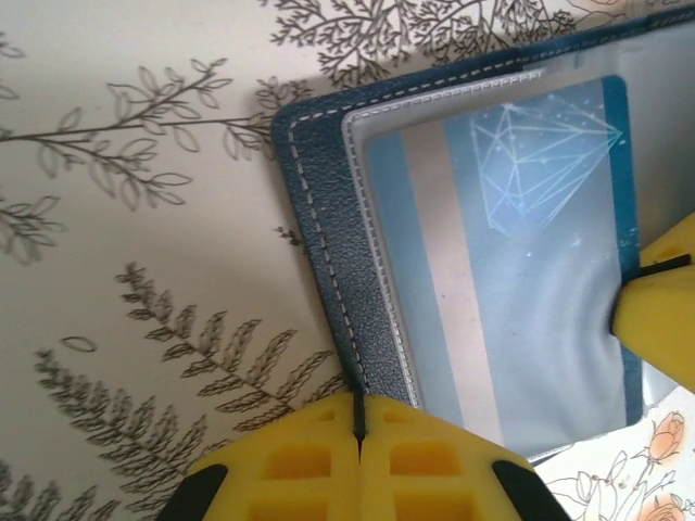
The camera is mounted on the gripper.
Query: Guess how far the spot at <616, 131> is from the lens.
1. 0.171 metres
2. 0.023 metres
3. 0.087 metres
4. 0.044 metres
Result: 3. 0.087 metres
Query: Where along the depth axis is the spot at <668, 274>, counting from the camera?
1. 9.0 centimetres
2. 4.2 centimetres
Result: 1. 9.0 centimetres
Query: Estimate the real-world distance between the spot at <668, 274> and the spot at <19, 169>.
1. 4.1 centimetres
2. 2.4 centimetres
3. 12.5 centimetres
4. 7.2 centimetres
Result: 3. 12.5 centimetres
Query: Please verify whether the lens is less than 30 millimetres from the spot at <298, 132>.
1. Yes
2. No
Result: 2. No
